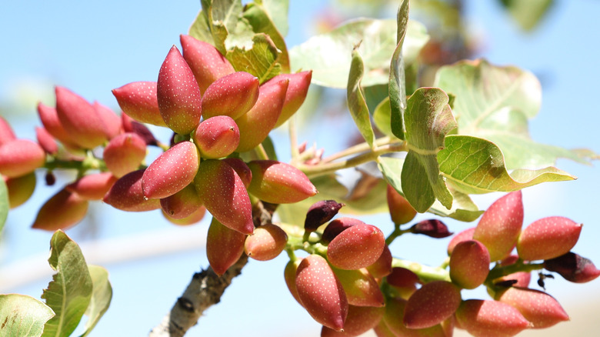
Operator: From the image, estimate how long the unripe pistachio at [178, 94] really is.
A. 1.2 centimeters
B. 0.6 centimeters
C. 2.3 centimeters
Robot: C.
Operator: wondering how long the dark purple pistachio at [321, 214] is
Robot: 1.2 centimeters.
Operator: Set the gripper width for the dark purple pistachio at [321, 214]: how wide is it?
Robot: 0.6 centimeters.
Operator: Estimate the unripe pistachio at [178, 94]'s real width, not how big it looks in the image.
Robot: 1.1 centimeters.
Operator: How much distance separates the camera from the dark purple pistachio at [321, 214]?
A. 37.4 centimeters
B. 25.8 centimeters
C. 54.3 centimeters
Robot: B.
